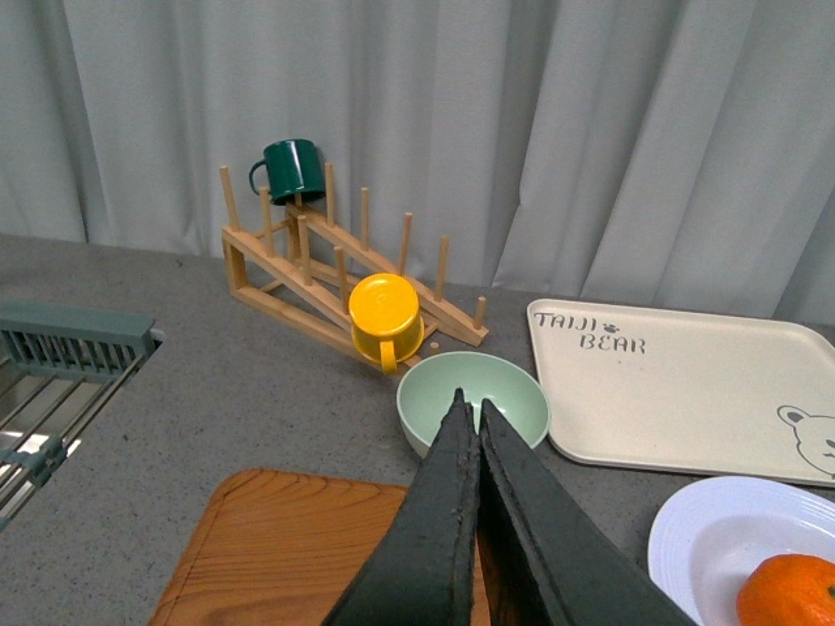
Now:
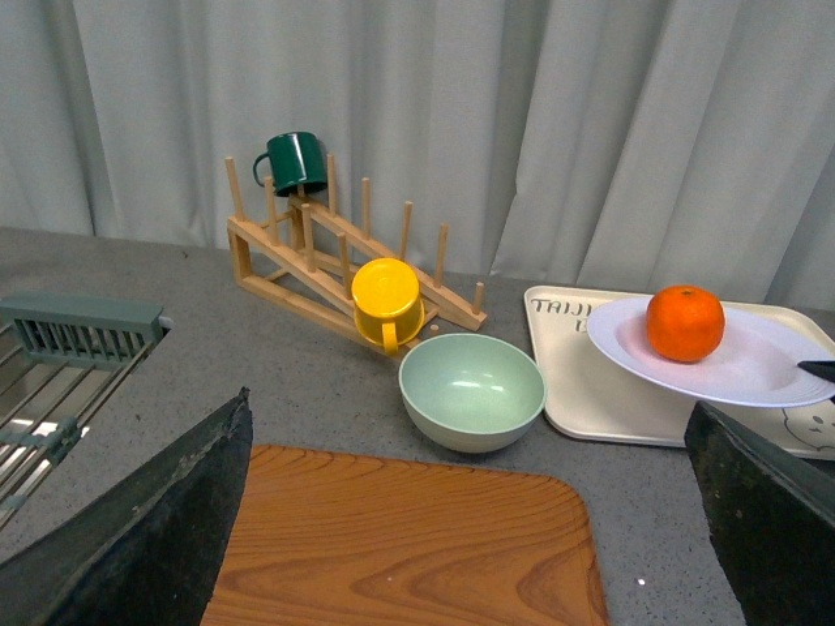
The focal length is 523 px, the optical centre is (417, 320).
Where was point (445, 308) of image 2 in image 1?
[446, 322]
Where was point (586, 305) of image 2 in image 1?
[591, 320]
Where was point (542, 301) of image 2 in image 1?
[545, 315]
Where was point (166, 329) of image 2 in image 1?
[158, 342]
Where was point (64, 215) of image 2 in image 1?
[56, 222]
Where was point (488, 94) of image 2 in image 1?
[492, 102]
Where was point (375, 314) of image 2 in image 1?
[372, 332]
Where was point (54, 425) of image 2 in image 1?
[41, 440]
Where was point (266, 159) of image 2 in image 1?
[263, 167]
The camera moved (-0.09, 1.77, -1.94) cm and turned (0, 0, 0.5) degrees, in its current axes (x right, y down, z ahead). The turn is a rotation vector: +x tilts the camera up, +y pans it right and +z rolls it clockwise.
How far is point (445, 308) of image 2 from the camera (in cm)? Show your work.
In image 1: (446, 322)
Lens distortion: small
With the camera's turn undone = (446, 322) rotated by (0, 0, -0.5) degrees = (446, 322)
Shift in y = 322 - 308 = 14 px
Pixels from centre = 322 - 320 = 2 px
Depth = (focal length * move down - pixels from centre * move ahead) / shift = (523 * 1.77 - 2 * (-1.94)) / 14 = (925.71 - (-3.88)) / 14 = 929.59 / 14 = 66.4 cm
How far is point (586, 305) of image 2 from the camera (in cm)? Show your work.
In image 1: (591, 320)
Lens distortion: small
With the camera's turn undone = (591, 320) rotated by (0, 0, -0.5) degrees = (591, 318)
Shift in y = 318 - 305 = 13 px
Pixels from centre = 318 - 320 = -2 px
Depth = (focal length * move down - pixels from centre * move ahead) / shift = (523 * 1.77 - (-2) * (-1.94)) / 13 = (925.71 - 3.88) / 13 = 921.83 / 13 = 70.9 cm
